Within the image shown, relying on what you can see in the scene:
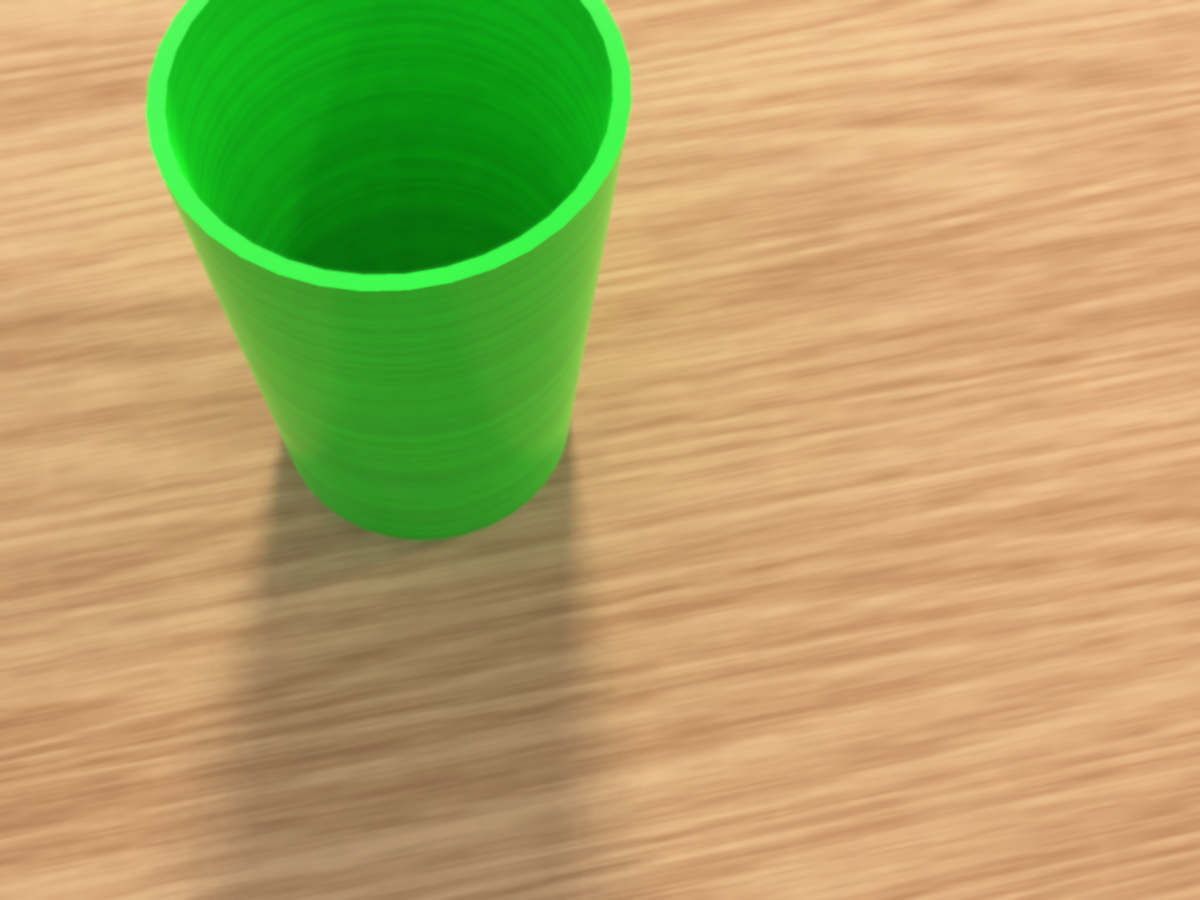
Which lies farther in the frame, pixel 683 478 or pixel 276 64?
pixel 683 478

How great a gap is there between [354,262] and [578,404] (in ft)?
0.16

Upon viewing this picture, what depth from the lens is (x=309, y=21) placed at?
449mm

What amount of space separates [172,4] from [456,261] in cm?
10.0

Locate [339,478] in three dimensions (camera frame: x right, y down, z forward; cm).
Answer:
(-4.6, 0.5, 47.2)

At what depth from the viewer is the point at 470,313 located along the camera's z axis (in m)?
0.41

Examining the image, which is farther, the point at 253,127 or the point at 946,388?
the point at 946,388

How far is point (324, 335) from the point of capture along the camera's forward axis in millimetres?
416

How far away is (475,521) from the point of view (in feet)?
1.59

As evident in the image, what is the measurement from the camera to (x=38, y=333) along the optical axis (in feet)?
1.68

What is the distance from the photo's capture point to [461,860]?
0.46 meters

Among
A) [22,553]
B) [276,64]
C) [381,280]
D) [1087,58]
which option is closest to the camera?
[381,280]

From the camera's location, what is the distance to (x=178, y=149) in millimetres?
422

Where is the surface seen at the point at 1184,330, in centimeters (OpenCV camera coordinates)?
(11.2, -2.3, 51.2)

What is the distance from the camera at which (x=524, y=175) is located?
0.47 meters

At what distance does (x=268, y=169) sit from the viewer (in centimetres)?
46.4

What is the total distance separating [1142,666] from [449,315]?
0.15m

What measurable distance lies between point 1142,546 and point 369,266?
0.501 ft

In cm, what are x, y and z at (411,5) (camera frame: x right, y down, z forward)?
(-3.2, -7.5, 45.2)

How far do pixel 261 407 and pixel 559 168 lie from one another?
82 millimetres

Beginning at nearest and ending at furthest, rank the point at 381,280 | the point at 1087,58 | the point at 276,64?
the point at 381,280
the point at 276,64
the point at 1087,58

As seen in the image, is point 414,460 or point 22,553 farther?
point 22,553
